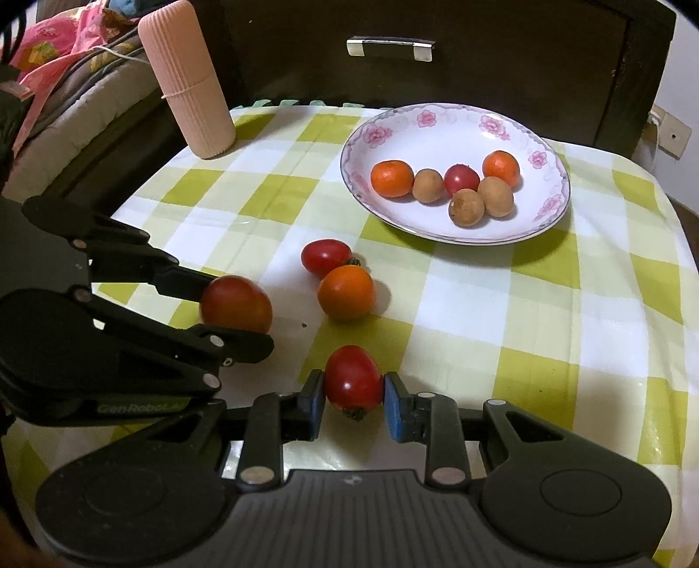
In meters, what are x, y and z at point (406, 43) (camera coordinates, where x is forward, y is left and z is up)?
(0.237, -0.052, 0.251)

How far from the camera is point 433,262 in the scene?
0.218m

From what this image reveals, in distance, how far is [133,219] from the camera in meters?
0.280

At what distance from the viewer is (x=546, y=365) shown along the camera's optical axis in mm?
171

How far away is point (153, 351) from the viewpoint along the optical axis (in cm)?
9.9

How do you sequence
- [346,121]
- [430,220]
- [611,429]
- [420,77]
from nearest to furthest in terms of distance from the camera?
1. [611,429]
2. [430,220]
3. [420,77]
4. [346,121]

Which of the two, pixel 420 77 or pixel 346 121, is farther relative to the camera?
pixel 346 121

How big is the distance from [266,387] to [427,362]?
0.319ft

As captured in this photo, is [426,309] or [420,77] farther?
[420,77]

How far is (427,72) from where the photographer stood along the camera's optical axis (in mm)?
270

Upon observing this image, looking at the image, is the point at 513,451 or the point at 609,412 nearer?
the point at 513,451

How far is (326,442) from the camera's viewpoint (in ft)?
0.551

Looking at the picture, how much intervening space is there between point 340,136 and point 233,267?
0.180 meters

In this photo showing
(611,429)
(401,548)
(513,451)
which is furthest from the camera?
(611,429)

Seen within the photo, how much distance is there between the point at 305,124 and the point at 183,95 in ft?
0.466

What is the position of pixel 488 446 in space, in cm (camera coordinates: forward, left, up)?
(7.9, -3.8, -4.0)

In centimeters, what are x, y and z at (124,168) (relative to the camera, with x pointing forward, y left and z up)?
(31.1, 29.0, 17.1)

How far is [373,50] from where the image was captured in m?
0.255

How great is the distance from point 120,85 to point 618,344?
1.791 feet

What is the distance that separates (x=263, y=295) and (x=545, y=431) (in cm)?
15.1

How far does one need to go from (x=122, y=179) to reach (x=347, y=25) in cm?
32.4

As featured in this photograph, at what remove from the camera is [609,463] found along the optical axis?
0.049 metres

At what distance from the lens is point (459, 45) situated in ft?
0.751
